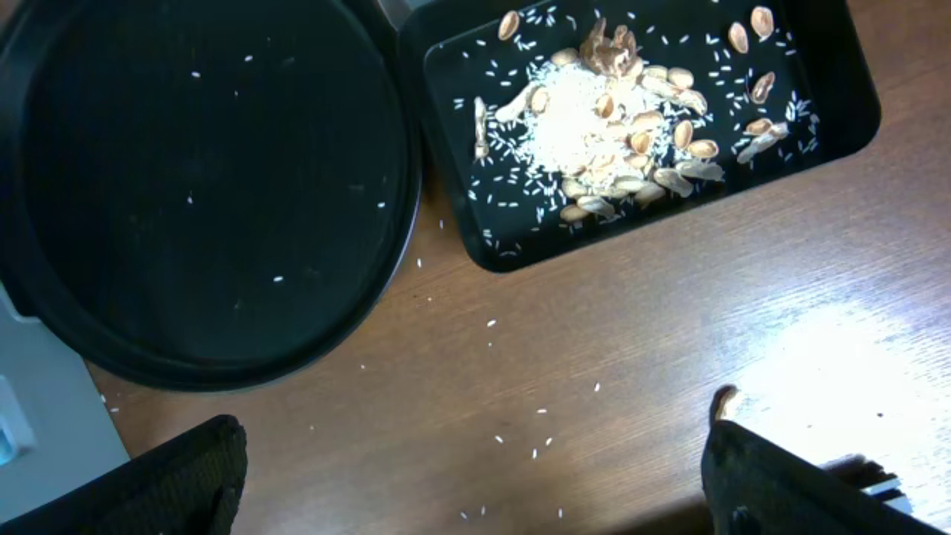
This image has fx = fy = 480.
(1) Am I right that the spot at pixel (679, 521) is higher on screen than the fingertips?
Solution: No.
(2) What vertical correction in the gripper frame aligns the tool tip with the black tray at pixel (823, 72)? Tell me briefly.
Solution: Go 2.2 inches up.
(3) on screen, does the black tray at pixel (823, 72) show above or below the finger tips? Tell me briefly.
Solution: In the picture, the black tray at pixel (823, 72) is above the finger tips.
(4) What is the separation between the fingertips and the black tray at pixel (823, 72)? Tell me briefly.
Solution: Approximately 14.3 inches.
